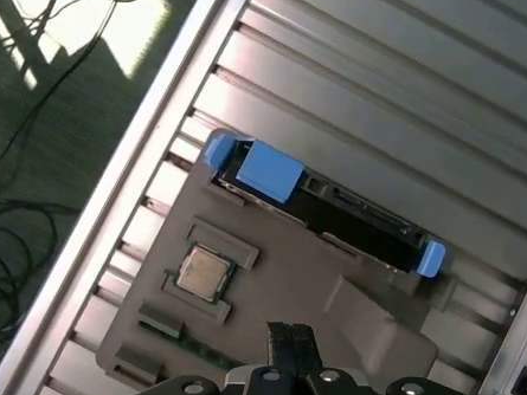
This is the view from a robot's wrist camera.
Give me the range from the camera to the processor chip @ column 203, row 274. Report lengths in millimetres. Roughly is fine.

351 mm

Can I get the width of the processor chip @ column 203, row 274 (millimetres)? Roughly is fine.

35 mm

